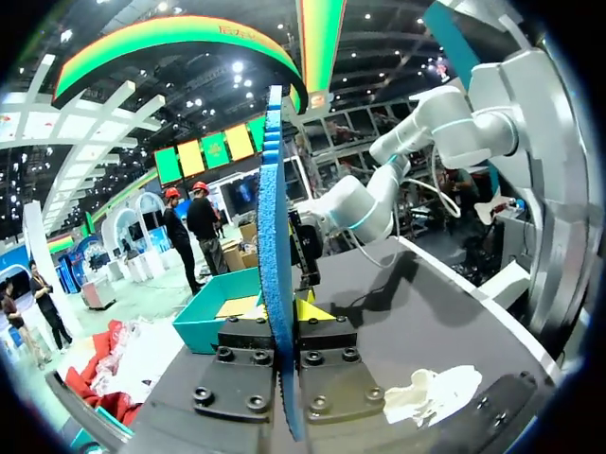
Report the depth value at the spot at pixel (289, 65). 3670 millimetres
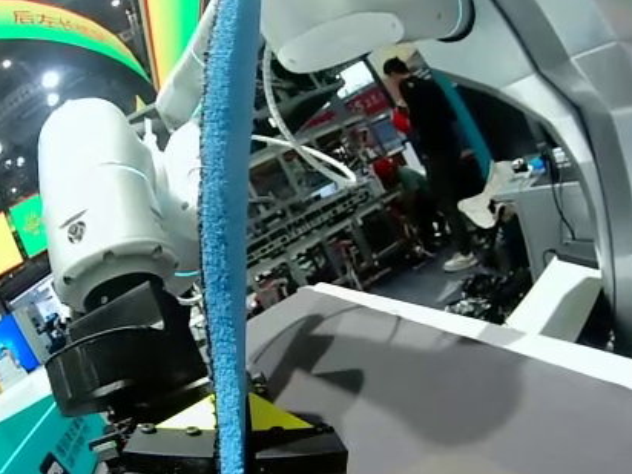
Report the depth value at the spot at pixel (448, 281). 2235 millimetres
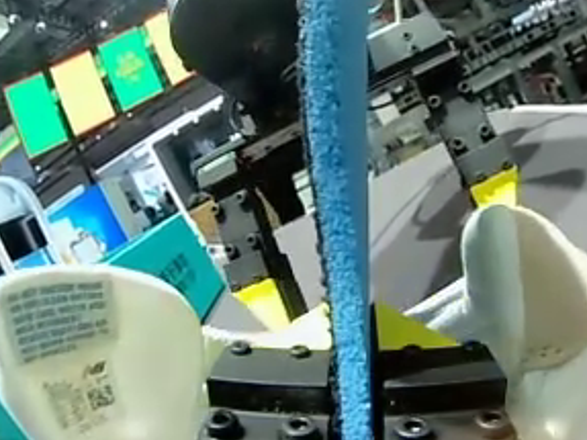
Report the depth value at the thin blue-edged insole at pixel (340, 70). 56 millimetres
